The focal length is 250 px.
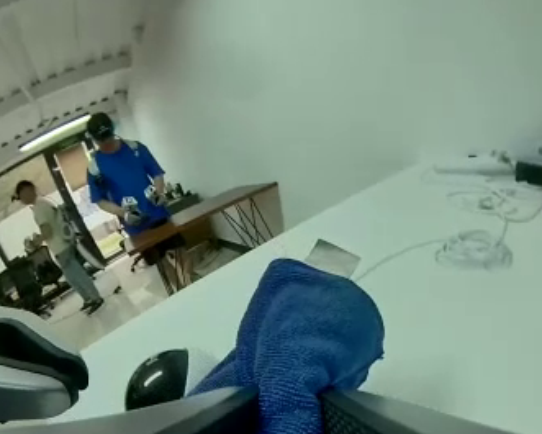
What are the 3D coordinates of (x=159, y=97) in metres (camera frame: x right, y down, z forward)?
(-1.155, -1.267, 2.457)

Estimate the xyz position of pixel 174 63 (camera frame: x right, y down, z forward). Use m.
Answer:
(-0.814, -1.311, 1.943)

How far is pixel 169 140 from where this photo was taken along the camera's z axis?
2.685 meters

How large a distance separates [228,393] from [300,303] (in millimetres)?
52

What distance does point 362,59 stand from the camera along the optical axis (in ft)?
2.696

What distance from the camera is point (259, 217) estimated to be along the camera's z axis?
1.785 m

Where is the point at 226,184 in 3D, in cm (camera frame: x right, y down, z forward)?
(-36.0, -27.1, 204.6)

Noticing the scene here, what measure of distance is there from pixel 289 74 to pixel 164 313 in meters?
1.136

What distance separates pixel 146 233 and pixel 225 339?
130.8 cm

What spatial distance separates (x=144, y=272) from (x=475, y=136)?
10.943ft

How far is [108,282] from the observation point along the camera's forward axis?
3115 mm

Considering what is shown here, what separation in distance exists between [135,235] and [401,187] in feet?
4.841

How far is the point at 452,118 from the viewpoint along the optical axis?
65.8cm

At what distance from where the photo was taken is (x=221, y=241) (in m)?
2.741

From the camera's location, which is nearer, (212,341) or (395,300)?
(395,300)

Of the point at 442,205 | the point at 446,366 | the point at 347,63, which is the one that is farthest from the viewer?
the point at 347,63

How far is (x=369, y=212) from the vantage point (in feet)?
1.695

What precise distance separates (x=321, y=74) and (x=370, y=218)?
2.578 feet

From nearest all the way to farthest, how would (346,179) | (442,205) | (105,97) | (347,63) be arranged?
1. (442,205)
2. (347,63)
3. (346,179)
4. (105,97)

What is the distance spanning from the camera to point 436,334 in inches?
6.93

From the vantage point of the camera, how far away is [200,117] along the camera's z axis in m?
1.941

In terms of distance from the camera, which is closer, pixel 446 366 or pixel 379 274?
pixel 446 366

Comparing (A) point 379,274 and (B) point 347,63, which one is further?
(B) point 347,63
